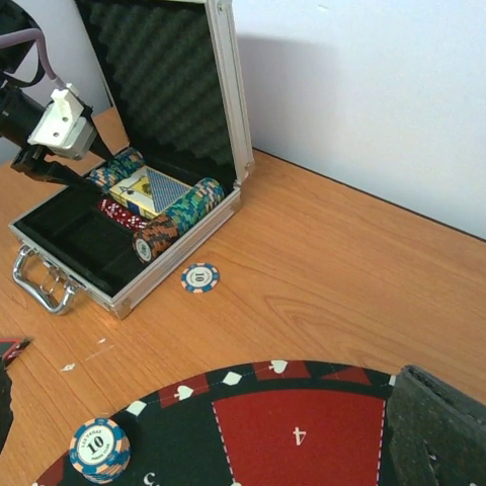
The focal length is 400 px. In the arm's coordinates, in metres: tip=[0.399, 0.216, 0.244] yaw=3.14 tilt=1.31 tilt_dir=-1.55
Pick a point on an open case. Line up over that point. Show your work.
Open case: at (219, 91)
Going straight down, the gripper lands: below the image
Error right in the image ≈ 0.008 m
Error up in the image ≈ 0.348 m
Image right, in the arm's axes = (cos(yaw), sin(yaw)) = (cos(3.14), sin(3.14)) = (-1.000, 0.002)
Image up, in the arm's axes = (-sin(yaw), cos(yaw)) = (-0.002, -1.000)
Move = error right · image right + error up · image up = 0.008 · (-1.000, 0.002) + 0.348 · (-0.002, -1.000) = (-0.009, -0.348) m
Goal = tip + move = (0.399, 0.216) + (-0.009, -0.348) = (0.390, -0.132) m
Length of the move = √((-0.009)² + (-0.348)²) = 0.348 m
Lined up already (within 0.02 m)? 0.348 ≥ 0.02, so no
